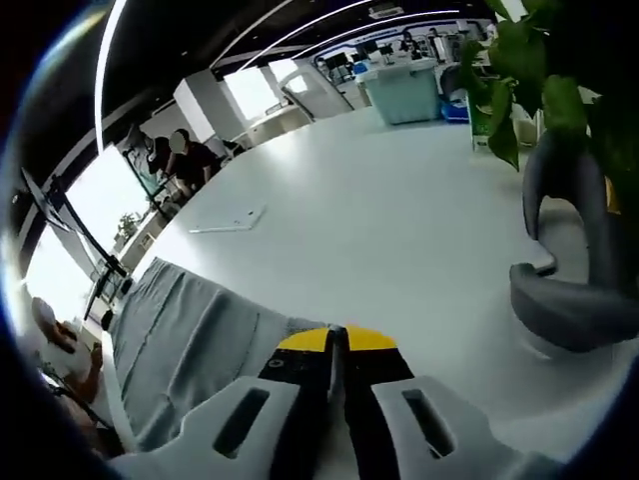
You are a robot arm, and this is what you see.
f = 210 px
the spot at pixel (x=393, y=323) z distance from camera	13.8 centimeters
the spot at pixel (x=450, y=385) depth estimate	8.9 centimeters
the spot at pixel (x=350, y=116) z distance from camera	63.3 centimeters
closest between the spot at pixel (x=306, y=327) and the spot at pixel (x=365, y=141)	the spot at pixel (x=306, y=327)
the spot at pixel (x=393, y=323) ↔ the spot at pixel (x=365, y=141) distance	37.1 centimeters
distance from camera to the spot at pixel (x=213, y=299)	23.0 centimeters
